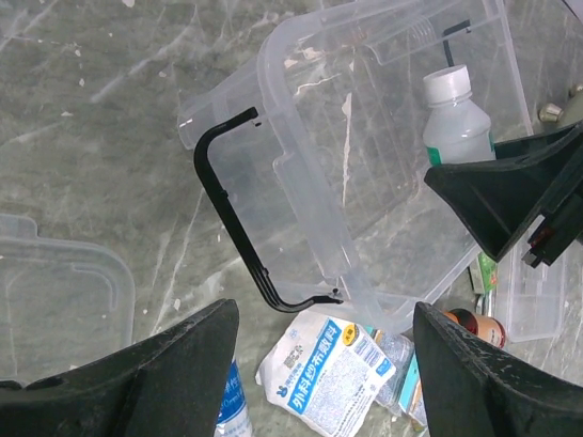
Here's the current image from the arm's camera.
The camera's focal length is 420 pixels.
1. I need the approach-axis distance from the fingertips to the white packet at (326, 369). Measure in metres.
0.063
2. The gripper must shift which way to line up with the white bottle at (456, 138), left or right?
right
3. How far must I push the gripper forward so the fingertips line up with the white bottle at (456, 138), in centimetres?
15.5
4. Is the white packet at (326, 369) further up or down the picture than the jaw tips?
down
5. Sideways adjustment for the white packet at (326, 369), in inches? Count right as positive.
-0.5
